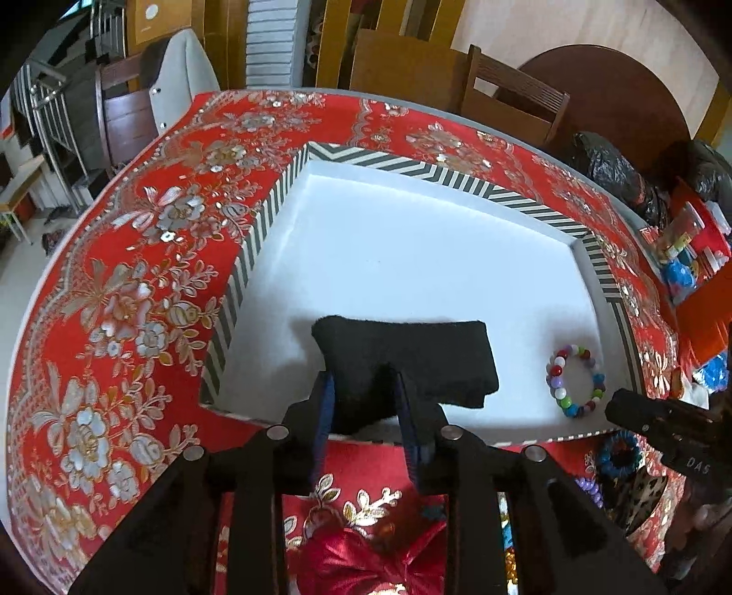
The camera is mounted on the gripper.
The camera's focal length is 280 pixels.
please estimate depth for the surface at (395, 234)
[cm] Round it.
Depth: 22 centimetres.
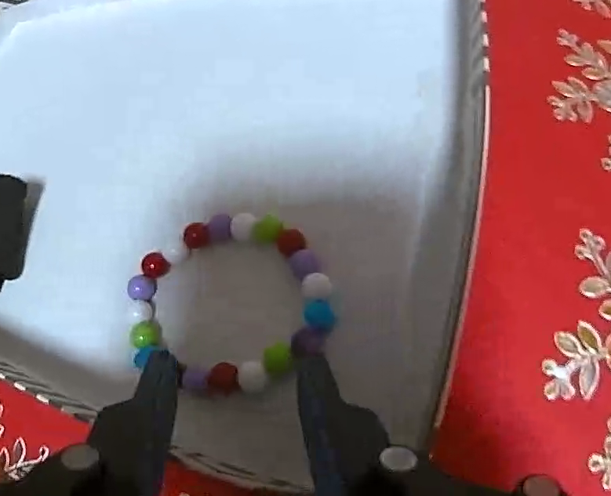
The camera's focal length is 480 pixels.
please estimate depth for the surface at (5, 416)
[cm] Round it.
Depth: 16 centimetres.
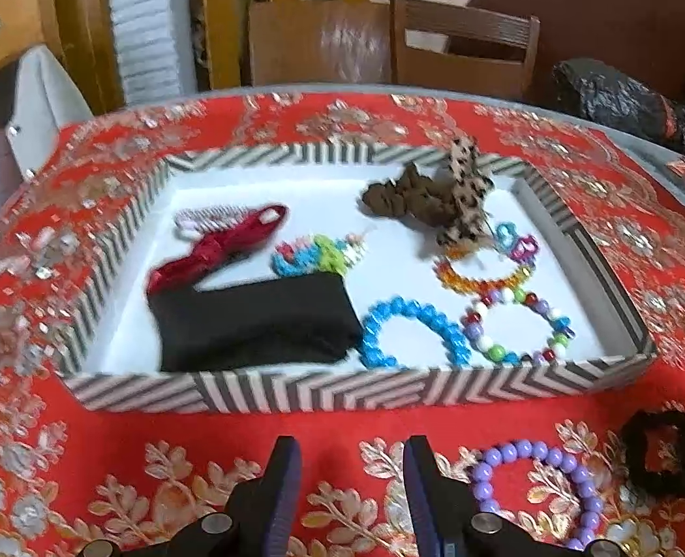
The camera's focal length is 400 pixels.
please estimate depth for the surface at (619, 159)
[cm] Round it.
Depth: 49 centimetres.
